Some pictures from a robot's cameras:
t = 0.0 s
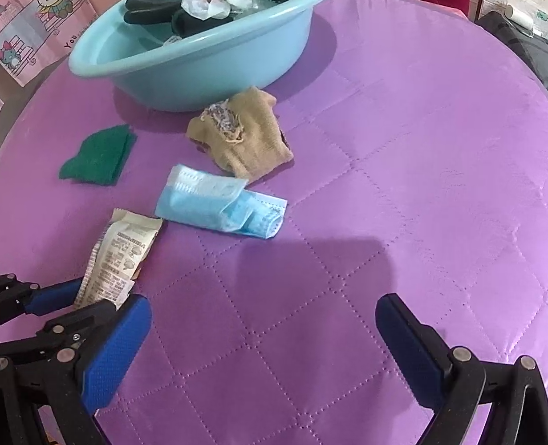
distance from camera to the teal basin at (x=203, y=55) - 15.3 centimeters
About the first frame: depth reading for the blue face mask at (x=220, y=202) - 15.5 centimeters
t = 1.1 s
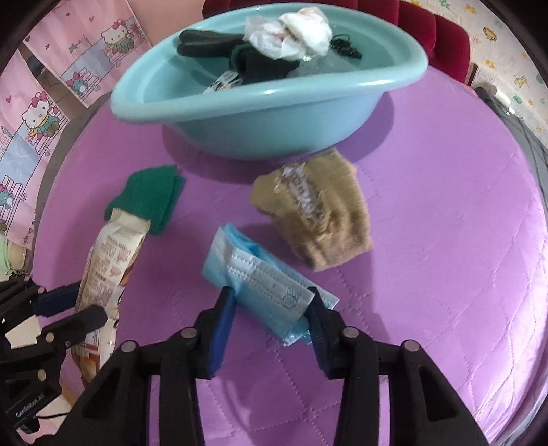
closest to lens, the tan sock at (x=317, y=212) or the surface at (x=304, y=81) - The surface at (x=304, y=81)
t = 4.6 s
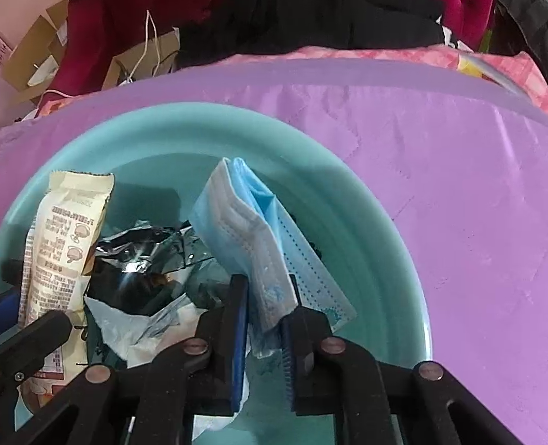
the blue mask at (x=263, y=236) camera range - 11.9 centimeters
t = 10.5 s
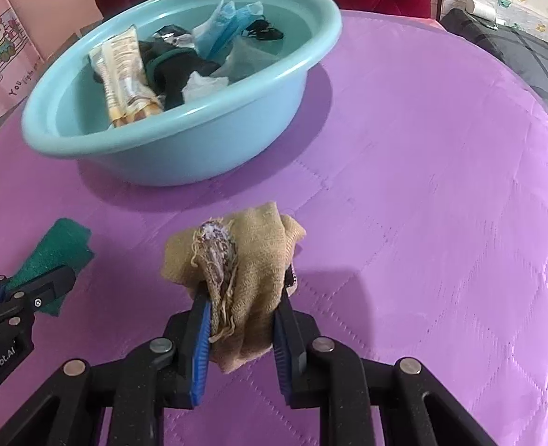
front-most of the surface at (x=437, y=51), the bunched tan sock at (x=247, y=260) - The bunched tan sock at (x=247, y=260)
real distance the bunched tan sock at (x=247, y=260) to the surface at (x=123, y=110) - 17.2 centimeters
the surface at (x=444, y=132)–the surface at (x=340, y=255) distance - 15.0 centimeters
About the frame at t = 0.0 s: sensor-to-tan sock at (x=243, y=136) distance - 16.8 centimeters
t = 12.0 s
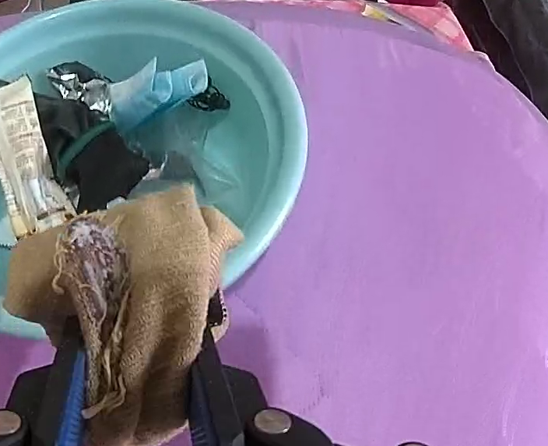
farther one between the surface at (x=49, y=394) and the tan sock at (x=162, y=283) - The tan sock at (x=162, y=283)
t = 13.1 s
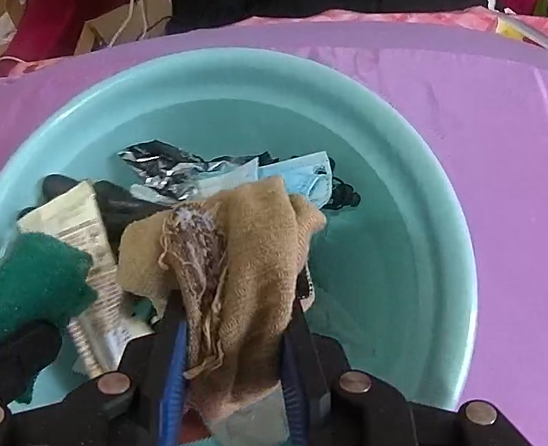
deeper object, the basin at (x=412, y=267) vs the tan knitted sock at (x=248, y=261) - The basin
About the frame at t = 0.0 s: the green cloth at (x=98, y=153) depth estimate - 22.1 centimeters
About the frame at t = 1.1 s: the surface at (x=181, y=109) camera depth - 7.1 centimeters
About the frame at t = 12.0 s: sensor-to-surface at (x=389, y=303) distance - 32.6 centimeters
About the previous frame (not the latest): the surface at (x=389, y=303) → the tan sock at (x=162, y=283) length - 24.6 centimeters
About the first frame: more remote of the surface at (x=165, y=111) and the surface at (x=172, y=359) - The surface at (x=165, y=111)
